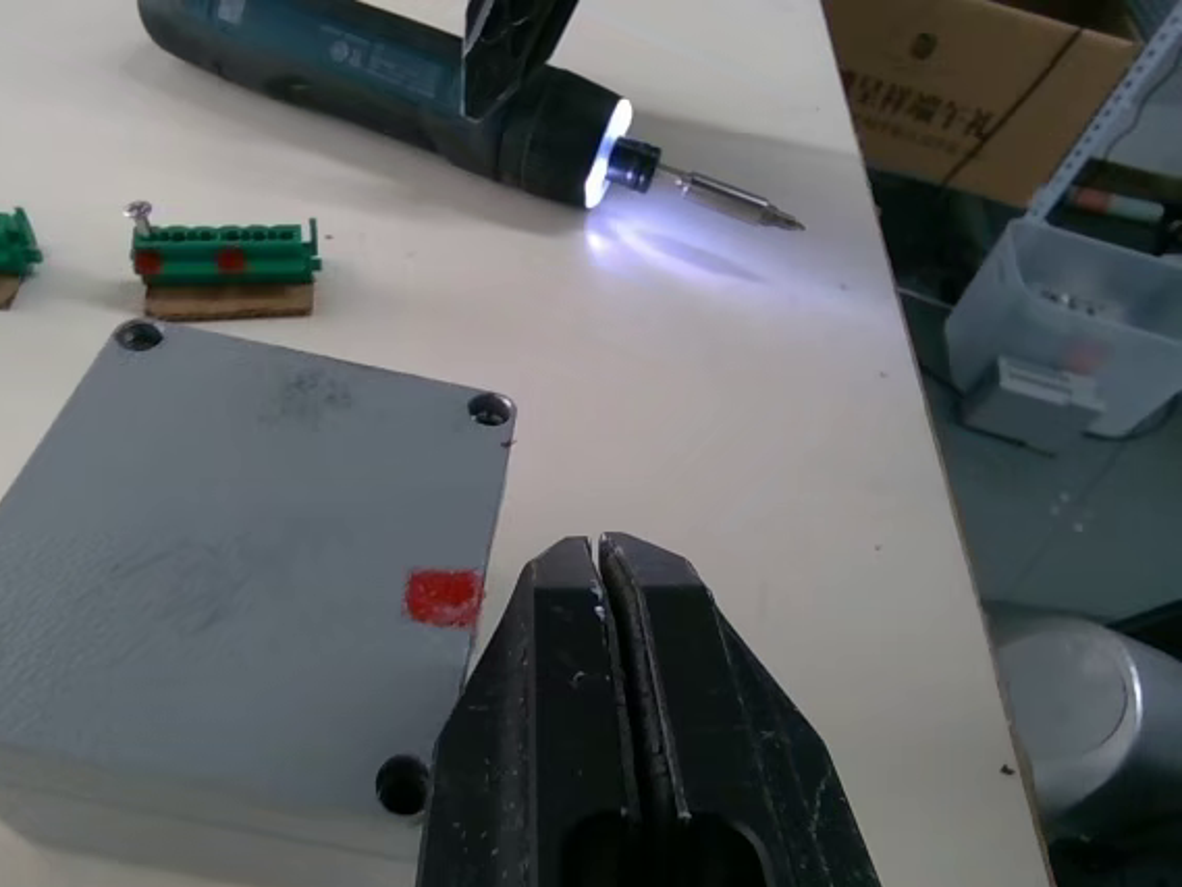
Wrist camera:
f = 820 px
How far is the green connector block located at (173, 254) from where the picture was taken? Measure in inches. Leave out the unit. 8.4
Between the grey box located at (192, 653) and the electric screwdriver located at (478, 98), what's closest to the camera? grey box
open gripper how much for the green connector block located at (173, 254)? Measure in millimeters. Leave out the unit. 15
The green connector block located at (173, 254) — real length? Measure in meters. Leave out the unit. 0.047
